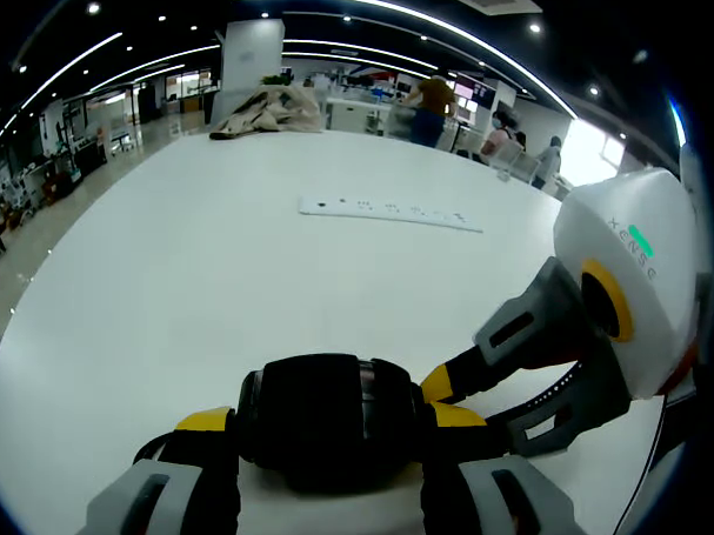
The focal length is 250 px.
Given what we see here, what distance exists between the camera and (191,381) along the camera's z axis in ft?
0.438

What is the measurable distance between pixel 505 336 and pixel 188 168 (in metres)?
0.566

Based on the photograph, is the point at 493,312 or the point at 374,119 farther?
the point at 374,119

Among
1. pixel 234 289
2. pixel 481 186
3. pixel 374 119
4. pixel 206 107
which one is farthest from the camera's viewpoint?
pixel 206 107

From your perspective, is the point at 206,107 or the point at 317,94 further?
the point at 206,107

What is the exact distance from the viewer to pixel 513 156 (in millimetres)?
2380

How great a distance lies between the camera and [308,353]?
6.79 inches

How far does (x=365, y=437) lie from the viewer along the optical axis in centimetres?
6.5

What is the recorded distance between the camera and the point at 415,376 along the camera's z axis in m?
0.173

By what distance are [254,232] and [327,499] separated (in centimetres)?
26.5

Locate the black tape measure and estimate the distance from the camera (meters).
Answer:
[320, 400], 0.072 meters

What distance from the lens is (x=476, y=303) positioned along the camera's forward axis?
0.247m

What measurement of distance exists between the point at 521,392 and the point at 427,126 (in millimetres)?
2786

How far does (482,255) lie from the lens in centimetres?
32.6

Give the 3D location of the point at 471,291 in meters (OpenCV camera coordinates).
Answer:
(0.129, 0.024, 0.261)

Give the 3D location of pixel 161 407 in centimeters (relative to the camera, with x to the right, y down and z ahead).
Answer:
(-13.3, 9.3, 11.2)

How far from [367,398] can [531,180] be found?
3.922 metres

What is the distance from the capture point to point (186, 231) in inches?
9.96
